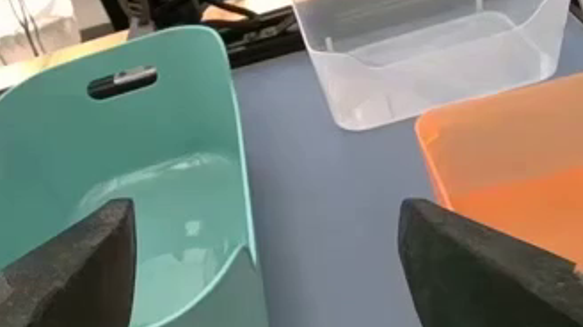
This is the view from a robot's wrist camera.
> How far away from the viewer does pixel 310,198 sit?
Somewhere near 43.7 cm.
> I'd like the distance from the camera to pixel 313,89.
Roughly 54.5 cm.
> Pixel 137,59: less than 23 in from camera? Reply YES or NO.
YES
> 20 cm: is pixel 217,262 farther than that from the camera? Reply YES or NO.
YES
